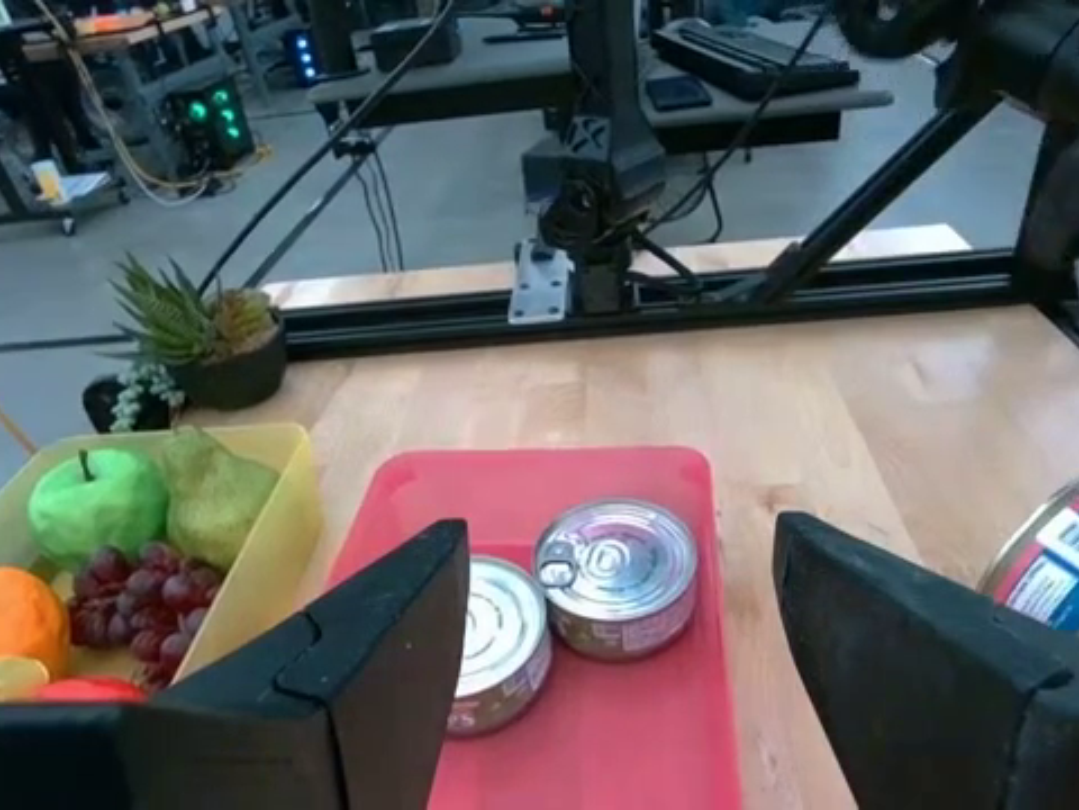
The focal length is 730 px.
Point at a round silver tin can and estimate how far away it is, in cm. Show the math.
Location: (506, 626)
Edge pixels: (493, 729), (516, 566)
Size in the image = √((516 - 493)² + (729 - 566)²) = 165 px
Actual size ≈ 7.8 cm
Depth = focal length × actual size / size in the image = 730 × 7.8 / 165 = 34.5 cm
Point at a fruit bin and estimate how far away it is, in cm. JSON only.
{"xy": [257, 599], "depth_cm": 38.1}
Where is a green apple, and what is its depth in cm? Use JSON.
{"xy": [102, 496], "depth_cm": 42.1}
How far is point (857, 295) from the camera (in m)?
0.607
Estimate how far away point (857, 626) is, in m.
0.082
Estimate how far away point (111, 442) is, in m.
0.462
